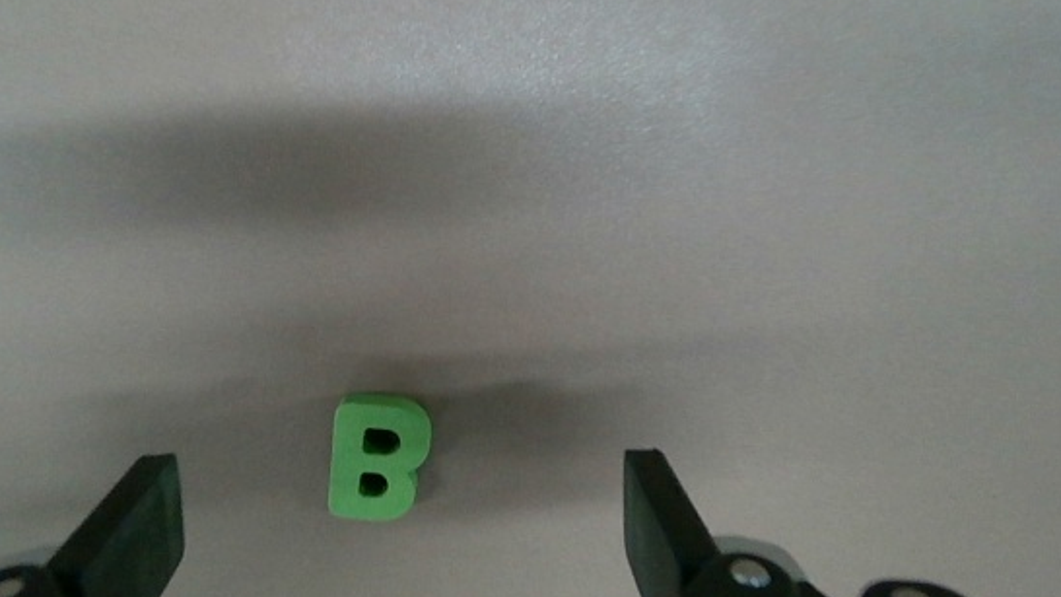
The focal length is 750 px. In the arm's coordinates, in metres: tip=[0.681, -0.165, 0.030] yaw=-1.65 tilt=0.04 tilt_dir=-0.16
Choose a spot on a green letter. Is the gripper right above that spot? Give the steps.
Green letter: at (381, 430)
Spot straight below the gripper: (409, 416)
Gap right in the picture ~ -0.008 m
Gap up in the picture ~ -0.007 m
Picture right, in the arm's axes = (cos(yaw), sin(yaw)) = (cos(-1.65), sin(-1.65)) = (-0.079, -0.997)
Picture up, in the arm's axes = (-sin(yaw), cos(yaw)) = (0.997, -0.079)
Move = gap right * picture right + gap up * picture up = -0.008 * (-0.079, -0.997) + (-0.007) * (0.997, -0.079) = (-0.006, 0.009) m
Goal = tip + move = (0.681, -0.165) + (-0.006, 0.009) = (0.675, -0.156) m
Length of the move = sqrt((-0.006)**2 + 0.009**2) = 0.011 m
Lined up (within 0.02 m)? 0.011 < 0.02, so yes
